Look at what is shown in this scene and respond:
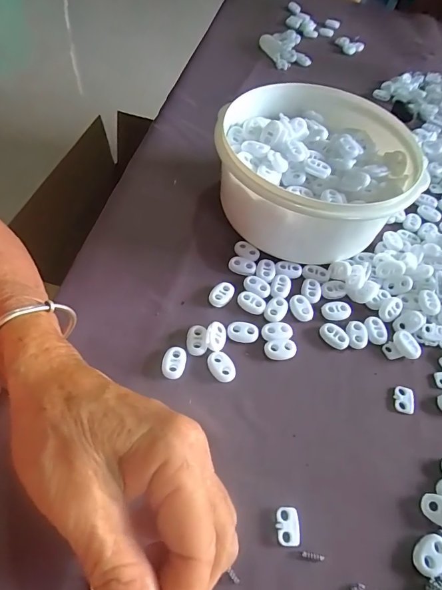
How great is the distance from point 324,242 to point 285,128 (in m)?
0.10

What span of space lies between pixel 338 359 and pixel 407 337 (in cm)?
5.4

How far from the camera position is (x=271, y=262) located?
31.3 centimetres

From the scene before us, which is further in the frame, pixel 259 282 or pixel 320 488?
pixel 259 282

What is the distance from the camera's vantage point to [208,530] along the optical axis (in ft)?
0.47

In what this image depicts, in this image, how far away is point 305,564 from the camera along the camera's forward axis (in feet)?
0.67

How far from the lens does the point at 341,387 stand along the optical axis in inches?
10.43

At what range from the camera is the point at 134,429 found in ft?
0.49

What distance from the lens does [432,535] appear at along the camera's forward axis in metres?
0.21

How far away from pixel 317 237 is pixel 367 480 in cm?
16.3

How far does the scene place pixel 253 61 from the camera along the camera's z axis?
560mm

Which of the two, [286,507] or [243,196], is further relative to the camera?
[243,196]

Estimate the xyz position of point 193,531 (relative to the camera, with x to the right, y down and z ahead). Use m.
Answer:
(-0.010, 0.087, 0.141)

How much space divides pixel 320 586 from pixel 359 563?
0.03 m

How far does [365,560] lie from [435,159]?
374 mm

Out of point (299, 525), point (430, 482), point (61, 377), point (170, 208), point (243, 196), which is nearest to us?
point (61, 377)

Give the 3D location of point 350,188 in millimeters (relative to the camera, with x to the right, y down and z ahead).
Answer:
(97, -79, 287)

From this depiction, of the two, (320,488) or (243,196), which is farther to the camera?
(243,196)

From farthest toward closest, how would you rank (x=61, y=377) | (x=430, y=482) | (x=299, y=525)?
1. (x=430, y=482)
2. (x=299, y=525)
3. (x=61, y=377)

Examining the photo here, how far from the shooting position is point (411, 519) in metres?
0.22

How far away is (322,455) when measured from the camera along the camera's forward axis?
23.9 centimetres

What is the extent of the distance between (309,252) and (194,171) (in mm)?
150

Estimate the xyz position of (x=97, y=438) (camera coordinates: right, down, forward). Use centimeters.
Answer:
(-4.7, 5.5, 14.8)
